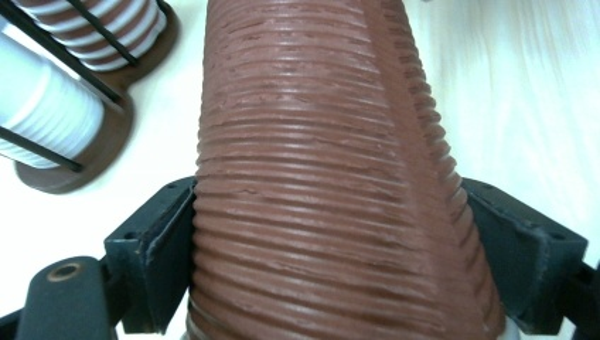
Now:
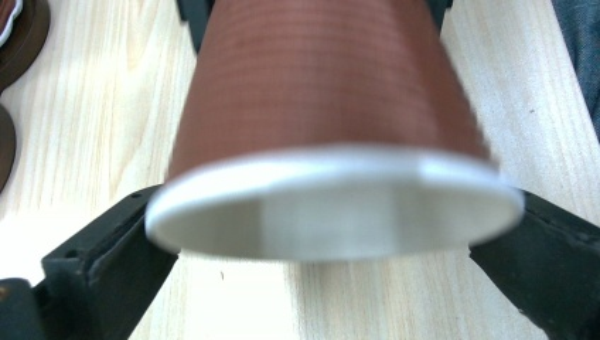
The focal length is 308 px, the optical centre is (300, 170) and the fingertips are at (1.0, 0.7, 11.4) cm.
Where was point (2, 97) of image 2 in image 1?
[131, 90]
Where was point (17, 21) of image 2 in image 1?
[159, 37]
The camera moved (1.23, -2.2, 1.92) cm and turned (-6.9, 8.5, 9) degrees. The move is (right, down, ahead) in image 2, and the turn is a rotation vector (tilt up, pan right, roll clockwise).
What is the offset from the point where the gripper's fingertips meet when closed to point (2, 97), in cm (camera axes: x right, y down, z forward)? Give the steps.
Same point in image 1: (131, 90)
Lens distortion: small
Corrected for the turn = (131, 90) rotated by (6.9, -8.5, -9) degrees = (42, 74)
Shift in x = 42 - 2 = 40 px
Pixels from centre = 42 - 300 = -258 px
Depth = (focal length · move right - pixels from centre · move ahead) / shift = (308 · 1.23 - (-258) · 1.92) / 40 = (378.84 - (-495.36)) / 40 = 874.2 / 40 = 21.9 cm
Right of the camera ≈ -21.4 cm
Down from the camera ≈ -5.3 cm
From the fingertips = (right, down, depth) - fingertips = (-21.4, -5.3, 21.9) - (1.0, 0.7, 11.4) = (-22.4, -6.0, 10.5) cm
Is that point where the fingertips would close? no
